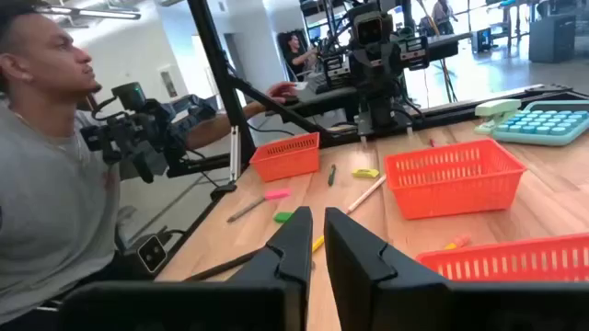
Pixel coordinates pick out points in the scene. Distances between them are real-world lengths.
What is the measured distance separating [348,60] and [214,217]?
1.266 feet

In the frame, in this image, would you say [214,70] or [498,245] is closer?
[498,245]

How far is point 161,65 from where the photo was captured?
3.489 m

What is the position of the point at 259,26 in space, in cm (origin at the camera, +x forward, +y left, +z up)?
(360.3, 40.1, 171.0)

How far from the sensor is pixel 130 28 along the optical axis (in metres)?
3.346

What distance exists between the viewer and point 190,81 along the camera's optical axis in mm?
3654

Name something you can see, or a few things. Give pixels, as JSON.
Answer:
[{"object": "person", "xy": [46, 157]}]

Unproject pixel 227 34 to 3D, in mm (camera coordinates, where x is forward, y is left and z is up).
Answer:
(3636, 797, 1625)

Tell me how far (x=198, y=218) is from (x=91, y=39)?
3721 millimetres

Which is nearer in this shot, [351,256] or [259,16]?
[351,256]

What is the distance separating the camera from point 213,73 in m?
0.738

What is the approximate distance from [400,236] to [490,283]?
35.8cm

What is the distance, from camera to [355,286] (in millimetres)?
75

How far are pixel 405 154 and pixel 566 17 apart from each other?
384.9cm

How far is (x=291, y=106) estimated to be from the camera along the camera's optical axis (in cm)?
92.9

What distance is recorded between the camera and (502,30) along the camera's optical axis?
11.655ft

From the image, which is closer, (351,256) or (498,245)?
(351,256)

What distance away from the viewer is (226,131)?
2.744ft
